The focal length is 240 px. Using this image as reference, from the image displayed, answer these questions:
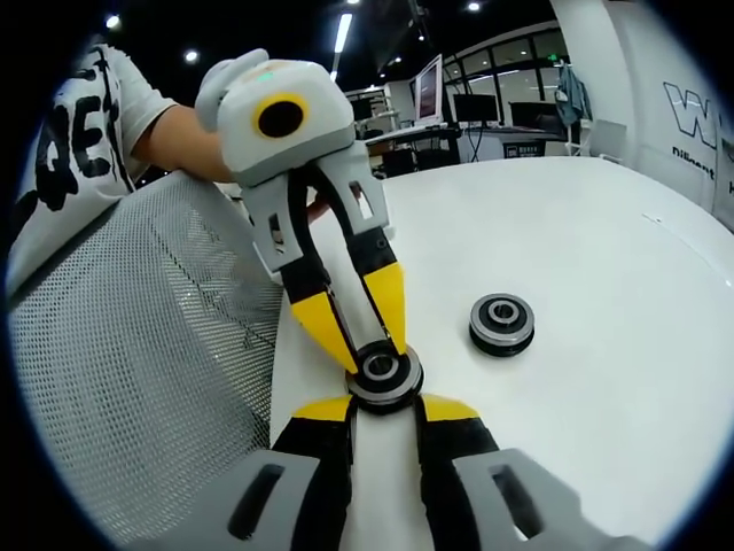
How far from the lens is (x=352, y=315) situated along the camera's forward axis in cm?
19.5

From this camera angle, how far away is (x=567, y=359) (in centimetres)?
11.1

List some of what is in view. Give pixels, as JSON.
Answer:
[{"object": "mesh chair", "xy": [139, 380]}]

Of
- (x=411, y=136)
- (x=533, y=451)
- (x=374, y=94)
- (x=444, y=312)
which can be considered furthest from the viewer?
(x=374, y=94)

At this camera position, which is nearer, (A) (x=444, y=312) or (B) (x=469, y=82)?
(A) (x=444, y=312)

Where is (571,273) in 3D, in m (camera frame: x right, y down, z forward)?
(0.174, -0.007, 0.168)

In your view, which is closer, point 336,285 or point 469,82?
point 336,285

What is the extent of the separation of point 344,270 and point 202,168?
20.1cm

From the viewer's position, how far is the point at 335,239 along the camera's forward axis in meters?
0.328

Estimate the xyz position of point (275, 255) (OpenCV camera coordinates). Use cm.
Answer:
(-5.7, -1.5, 12.7)

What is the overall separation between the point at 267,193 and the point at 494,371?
0.549ft

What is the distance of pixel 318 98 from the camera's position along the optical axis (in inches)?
3.39

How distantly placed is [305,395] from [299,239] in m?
0.098

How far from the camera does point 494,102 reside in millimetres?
1887

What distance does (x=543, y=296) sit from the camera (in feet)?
0.521

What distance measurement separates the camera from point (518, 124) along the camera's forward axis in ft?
7.303

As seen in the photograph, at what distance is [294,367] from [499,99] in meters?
4.248

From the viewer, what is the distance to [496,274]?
193 millimetres
